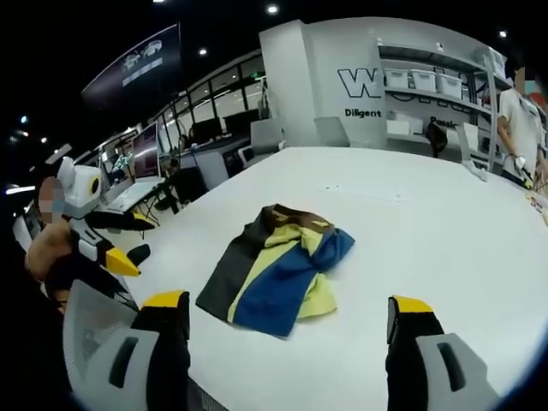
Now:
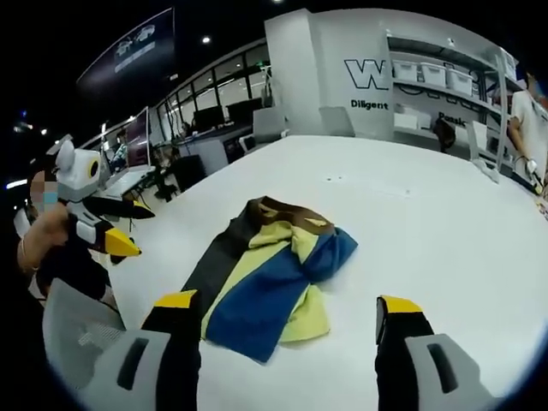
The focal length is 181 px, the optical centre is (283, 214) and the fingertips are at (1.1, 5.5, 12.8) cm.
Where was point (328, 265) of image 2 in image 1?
[331, 257]
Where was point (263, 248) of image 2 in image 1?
[276, 247]
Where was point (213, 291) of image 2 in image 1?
[236, 284]
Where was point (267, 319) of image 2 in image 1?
[285, 302]
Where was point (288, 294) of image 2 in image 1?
[301, 281]
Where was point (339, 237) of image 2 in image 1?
[339, 235]
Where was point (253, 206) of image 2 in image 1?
[268, 212]
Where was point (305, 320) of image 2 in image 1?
[316, 300]
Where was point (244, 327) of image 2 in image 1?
[266, 310]
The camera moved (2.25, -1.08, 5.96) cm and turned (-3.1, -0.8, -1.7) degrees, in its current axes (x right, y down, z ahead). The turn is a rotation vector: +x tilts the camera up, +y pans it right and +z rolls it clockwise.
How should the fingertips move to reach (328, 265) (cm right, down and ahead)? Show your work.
In image 1: (331, 257)
Lens distortion: small
With the camera's turn undone = (331, 257) rotated by (3.1, 0.8, 1.7) degrees = (332, 248)
Shift in y = 248 - 265 = -17 px
Pixels from centre = 248 - 214 = 34 px
Depth = (focal length · move down - pixels from centre · move ahead) / shift = (181 · (-1.08) - 34 · 5.96) / (-17) = (-195.48 - 202.64) / (-17) = -398.12 / (-17) = 23.4 cm
Right of the camera ≈ 6.1 cm
Down from the camera ≈ 7.0 cm
From the fingertips = (right, down, depth) - fingertips = (6.1, 7.0, 23.4) - (1.1, 5.5, 12.8) = (5.0, 1.5, 10.6) cm
Would closing now pinch that exact spot? no
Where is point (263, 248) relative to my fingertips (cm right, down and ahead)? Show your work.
In image 1: (276, 247)
Lens distortion: small
With the camera's turn undone = (276, 247) rotated by (3.1, 0.8, 1.7) degrees = (278, 237)
Shift in x = 278 - 263 = 15 px
Pixels from centre = 278 - 283 = -5 px
Depth = (focal length · move right - pixels from centre · move ahead) / shift = (181 · 2.25 - (-5) · 5.96) / 15 = (407.25 - (-29.8)) / 15 = 437.05 / 15 = 29.1 cm
Right of the camera ≈ -3.4 cm
Down from the camera ≈ 5.7 cm
From the fingertips = (right, down, depth) - fingertips = (-3.4, 5.7, 29.1) - (1.1, 5.5, 12.8) = (-4.5, 0.2, 16.3) cm
Would closing now pinch that exact spot? no
